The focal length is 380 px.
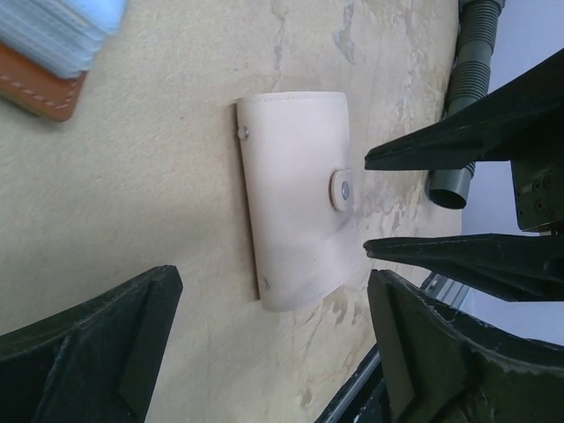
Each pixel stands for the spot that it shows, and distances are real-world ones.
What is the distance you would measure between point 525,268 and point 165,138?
0.146m

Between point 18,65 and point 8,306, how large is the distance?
68 millimetres

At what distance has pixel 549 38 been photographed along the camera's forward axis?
517mm

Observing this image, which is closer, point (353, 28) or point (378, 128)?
point (353, 28)

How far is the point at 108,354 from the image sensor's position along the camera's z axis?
0.093m

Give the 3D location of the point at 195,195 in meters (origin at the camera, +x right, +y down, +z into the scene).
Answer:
(-0.038, -0.007, 0.166)

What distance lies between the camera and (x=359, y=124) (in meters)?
0.289

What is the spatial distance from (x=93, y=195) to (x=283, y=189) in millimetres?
81

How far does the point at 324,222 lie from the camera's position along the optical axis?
198 mm

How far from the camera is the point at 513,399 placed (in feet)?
0.176

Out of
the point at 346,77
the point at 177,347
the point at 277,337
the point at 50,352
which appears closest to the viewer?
the point at 50,352

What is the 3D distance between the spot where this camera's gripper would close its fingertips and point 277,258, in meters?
0.035

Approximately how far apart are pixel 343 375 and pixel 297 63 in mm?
224

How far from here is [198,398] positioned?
17.2cm

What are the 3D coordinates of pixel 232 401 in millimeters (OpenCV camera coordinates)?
(-25, 95, 190)

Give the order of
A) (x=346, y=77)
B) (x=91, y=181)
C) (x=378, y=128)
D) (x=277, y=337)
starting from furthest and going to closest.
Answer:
(x=378, y=128) → (x=346, y=77) → (x=277, y=337) → (x=91, y=181)

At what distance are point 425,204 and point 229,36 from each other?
0.326m

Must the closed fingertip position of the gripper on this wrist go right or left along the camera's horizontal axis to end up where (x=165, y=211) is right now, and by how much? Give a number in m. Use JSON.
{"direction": "left", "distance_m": 0.043}

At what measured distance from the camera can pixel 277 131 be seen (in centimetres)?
17.6

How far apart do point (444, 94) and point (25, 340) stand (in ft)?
1.658

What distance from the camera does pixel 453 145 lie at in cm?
17.1

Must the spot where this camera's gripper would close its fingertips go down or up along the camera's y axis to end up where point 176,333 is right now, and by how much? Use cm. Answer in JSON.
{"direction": "down", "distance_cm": 2.6}

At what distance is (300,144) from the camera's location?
0.604 feet

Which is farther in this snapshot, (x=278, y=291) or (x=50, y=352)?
(x=278, y=291)

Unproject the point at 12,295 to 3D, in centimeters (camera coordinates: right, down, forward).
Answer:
(-7.9, 2.5, 11.3)

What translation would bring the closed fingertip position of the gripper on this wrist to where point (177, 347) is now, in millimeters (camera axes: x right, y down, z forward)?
(-40, 33, 13)

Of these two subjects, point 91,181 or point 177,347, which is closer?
point 91,181
